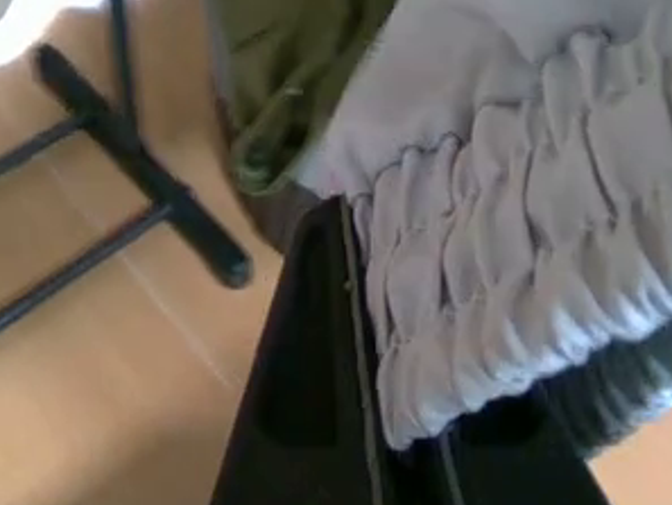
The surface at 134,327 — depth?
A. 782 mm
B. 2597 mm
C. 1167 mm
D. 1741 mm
A
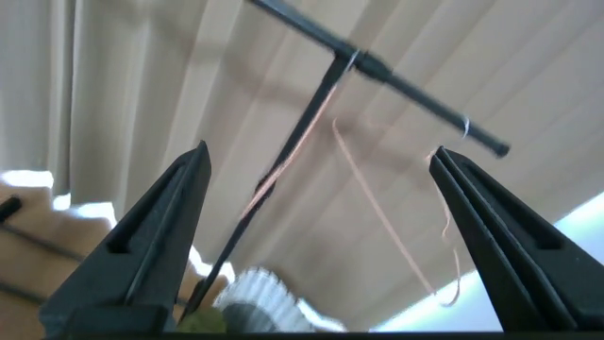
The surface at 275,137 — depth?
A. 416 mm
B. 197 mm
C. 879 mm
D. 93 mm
C
